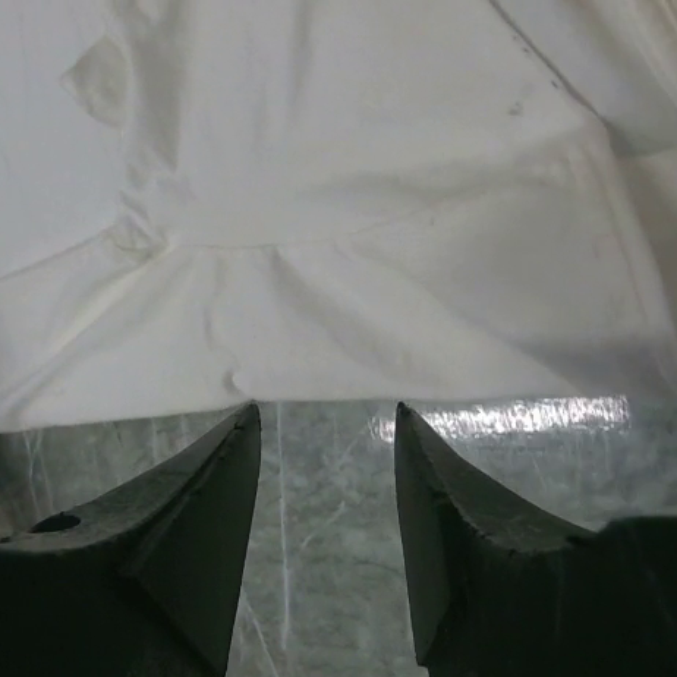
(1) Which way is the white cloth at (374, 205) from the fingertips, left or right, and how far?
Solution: 1.5 centimeters right.
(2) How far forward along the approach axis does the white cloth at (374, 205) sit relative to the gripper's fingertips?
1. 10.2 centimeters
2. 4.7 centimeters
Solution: 1
